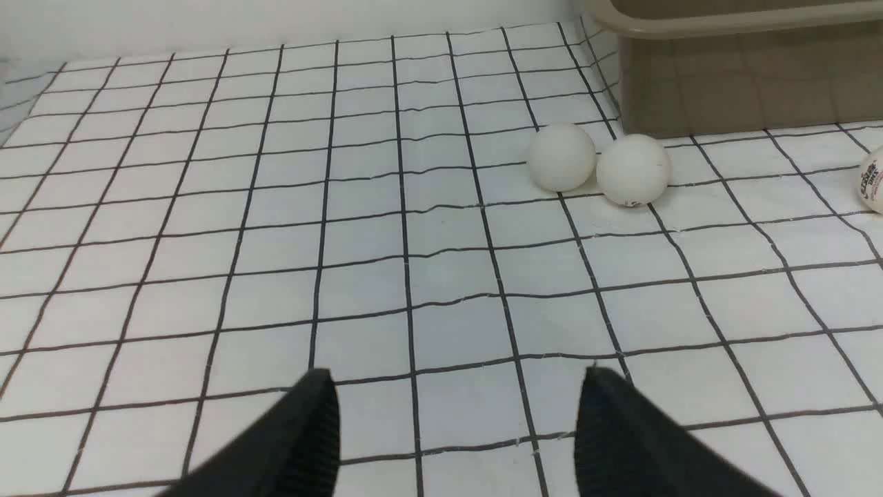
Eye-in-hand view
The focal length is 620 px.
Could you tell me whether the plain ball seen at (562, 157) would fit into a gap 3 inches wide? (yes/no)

yes

